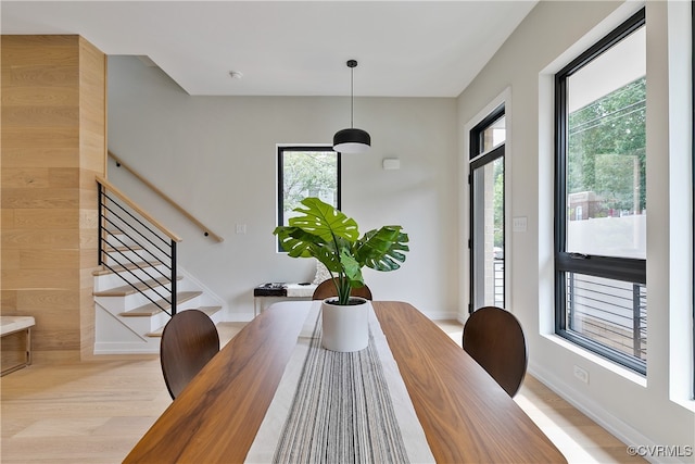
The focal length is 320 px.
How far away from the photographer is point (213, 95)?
13.3ft

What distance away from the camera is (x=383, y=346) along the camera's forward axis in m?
1.17

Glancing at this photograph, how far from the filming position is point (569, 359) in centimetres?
211

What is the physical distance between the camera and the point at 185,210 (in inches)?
159

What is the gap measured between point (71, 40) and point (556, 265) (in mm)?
4437

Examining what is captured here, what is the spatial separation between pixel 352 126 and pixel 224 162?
1713 mm

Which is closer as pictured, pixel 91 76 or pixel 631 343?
pixel 631 343

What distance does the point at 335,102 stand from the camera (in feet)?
13.5

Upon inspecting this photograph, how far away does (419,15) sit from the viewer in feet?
8.26

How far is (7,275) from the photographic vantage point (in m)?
2.77

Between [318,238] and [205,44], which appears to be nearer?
[318,238]

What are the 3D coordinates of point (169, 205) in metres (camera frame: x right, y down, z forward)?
(-2.28, -0.34, 4.10)

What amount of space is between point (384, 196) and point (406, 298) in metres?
1.36

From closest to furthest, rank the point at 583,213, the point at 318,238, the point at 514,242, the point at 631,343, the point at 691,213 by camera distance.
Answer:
1. the point at 318,238
2. the point at 691,213
3. the point at 631,343
4. the point at 583,213
5. the point at 514,242

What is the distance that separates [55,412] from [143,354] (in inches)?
34.9

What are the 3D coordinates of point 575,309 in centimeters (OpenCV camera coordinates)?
(162, 55, 227)

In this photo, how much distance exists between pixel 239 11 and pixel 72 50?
1.63 meters

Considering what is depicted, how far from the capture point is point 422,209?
4164 mm

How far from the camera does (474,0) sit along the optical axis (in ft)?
7.68

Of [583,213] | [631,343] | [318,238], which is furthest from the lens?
[583,213]

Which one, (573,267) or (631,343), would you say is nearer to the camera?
(631,343)

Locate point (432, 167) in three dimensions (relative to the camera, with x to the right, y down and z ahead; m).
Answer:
(1.12, -0.84, 4.17)

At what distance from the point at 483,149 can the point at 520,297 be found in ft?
6.06
